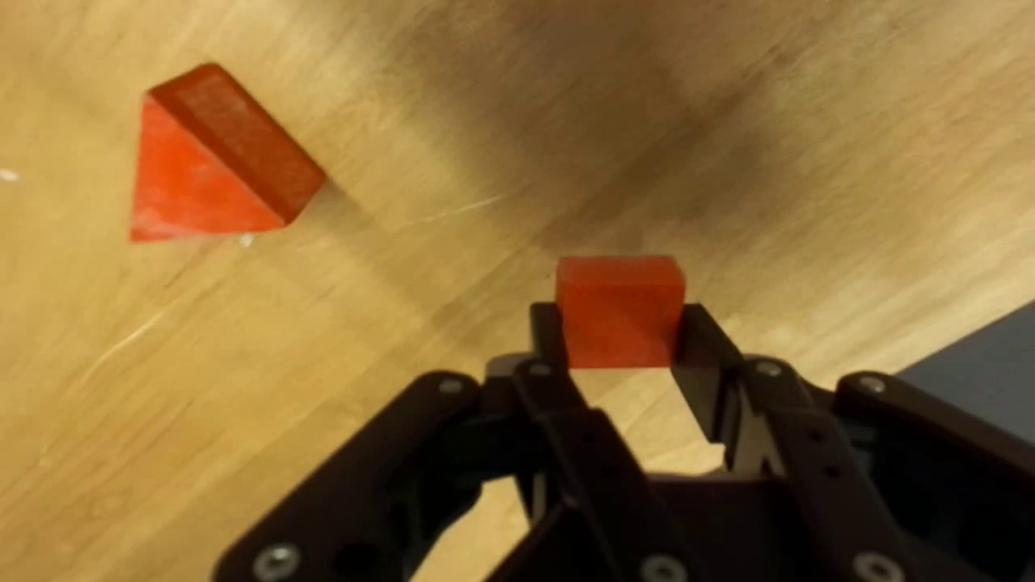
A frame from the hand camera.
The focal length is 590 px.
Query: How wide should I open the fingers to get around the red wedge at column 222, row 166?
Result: 4.7 centimeters.
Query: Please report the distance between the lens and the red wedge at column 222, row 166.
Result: 15.4 centimeters.
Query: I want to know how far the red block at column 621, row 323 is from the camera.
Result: 16.3 centimeters.
